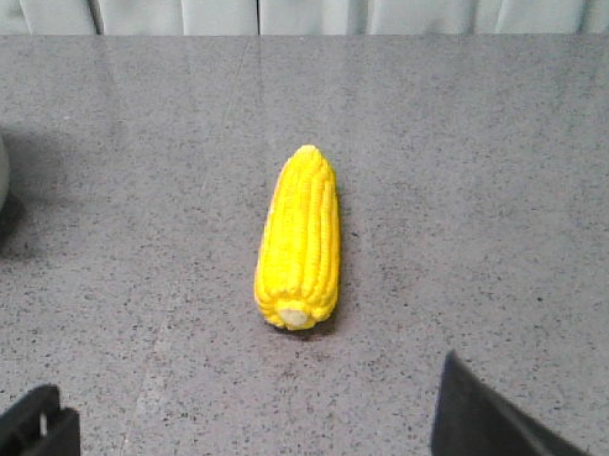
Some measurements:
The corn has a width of 51 millimeters.
